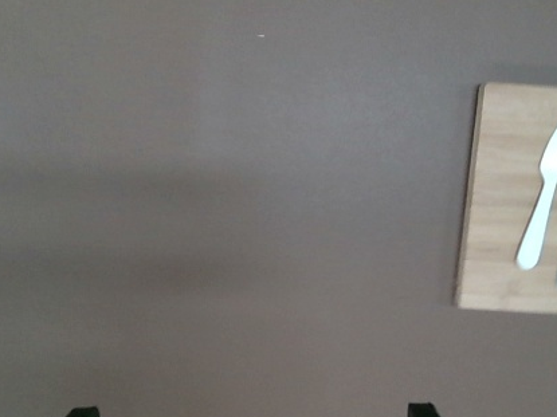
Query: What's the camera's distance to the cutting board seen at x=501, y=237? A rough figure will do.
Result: 54 cm or so.
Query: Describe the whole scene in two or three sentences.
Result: A plain grey-brown surface fills most of the view. At the right edge, a light wooden board is partly cut off by the frame, with a pale, knife-like utensil lying on it. Two small dark tips, probably the gripper's, show along the bottom edge.
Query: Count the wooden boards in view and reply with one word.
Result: One
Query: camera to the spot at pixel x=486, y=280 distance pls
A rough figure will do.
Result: The spot at pixel x=486, y=280 sits about 55 cm away.
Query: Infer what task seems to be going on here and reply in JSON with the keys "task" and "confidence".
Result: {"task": "possibly picking up or placing a utensil on a board", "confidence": "low"}
